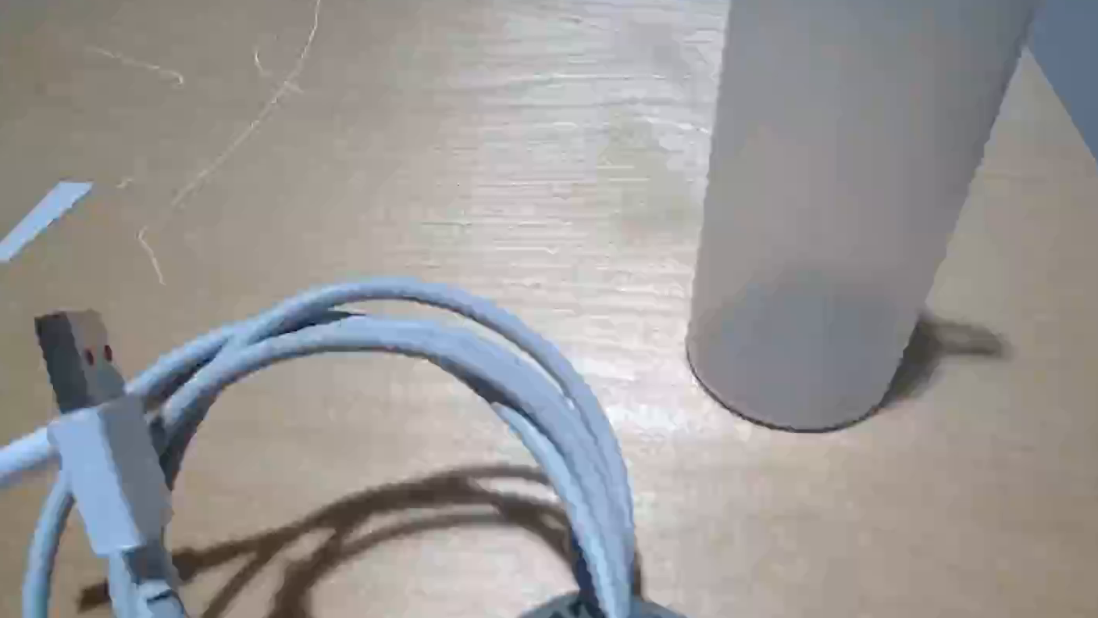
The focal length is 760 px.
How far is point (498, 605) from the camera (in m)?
0.14
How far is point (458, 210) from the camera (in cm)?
23.1
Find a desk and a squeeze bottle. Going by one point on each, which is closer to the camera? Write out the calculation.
Desk: pixel (974, 596), depth ≈ 14.6 cm
Squeeze bottle: pixel (866, 106), depth ≈ 11.6 cm
Comparison: 11.6 < 14.6
Answer: squeeze bottle
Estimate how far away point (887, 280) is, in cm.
14.0
